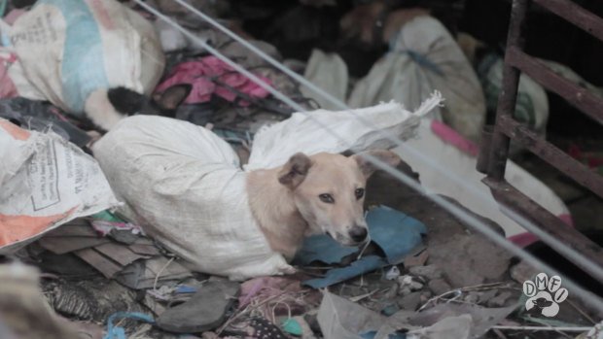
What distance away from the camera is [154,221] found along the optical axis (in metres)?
3.43

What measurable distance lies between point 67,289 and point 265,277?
2.73 ft

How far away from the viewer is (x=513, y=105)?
339 cm

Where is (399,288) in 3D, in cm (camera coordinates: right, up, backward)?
(43, -52, -334)

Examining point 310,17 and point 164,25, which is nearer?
point 164,25

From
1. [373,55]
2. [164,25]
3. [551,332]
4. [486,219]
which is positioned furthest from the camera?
[373,55]

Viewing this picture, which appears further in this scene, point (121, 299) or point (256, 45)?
point (256, 45)

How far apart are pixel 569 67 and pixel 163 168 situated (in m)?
3.87

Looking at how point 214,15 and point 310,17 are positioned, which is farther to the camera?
point 310,17

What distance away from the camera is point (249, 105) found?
180 inches

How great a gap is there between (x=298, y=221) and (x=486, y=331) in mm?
937

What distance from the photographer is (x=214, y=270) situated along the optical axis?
339cm

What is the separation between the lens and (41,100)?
426 cm

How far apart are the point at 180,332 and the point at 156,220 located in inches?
24.2

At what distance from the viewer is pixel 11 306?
1365 millimetres

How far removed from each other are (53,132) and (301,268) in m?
1.28

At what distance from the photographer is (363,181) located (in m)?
3.21

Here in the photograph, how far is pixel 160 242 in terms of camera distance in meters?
3.47

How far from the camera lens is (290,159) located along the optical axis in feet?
10.2

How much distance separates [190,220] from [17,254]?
73 cm

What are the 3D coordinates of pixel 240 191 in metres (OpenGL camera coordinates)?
(-0.27, -0.10, -3.37)

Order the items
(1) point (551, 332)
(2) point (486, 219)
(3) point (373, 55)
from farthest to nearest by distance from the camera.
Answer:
(3) point (373, 55), (2) point (486, 219), (1) point (551, 332)

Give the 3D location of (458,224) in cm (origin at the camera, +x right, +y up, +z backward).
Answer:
(78, -27, -378)
